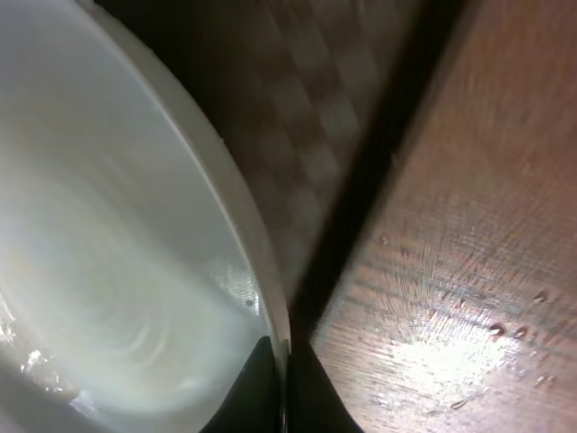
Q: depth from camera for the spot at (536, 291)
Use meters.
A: 0.16 m.
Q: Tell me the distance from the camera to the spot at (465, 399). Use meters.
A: 0.18 m.
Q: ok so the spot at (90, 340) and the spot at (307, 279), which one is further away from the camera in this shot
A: The spot at (307, 279).
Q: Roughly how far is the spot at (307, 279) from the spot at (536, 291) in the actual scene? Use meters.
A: 0.09 m.
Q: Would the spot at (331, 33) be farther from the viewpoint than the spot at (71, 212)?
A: Yes.
